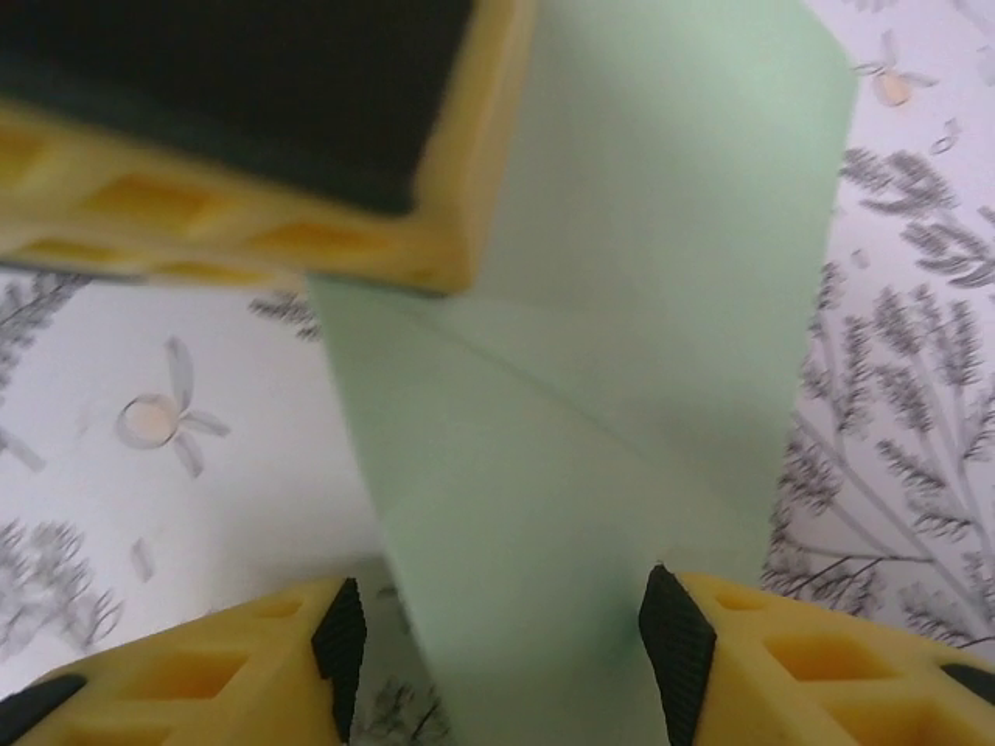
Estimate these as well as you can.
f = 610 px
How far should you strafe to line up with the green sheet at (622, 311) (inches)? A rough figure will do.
1 in right
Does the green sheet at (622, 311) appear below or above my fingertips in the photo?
above
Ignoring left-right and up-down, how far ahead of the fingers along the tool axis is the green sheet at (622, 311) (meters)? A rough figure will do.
0.04 m
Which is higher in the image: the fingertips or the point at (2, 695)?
the fingertips
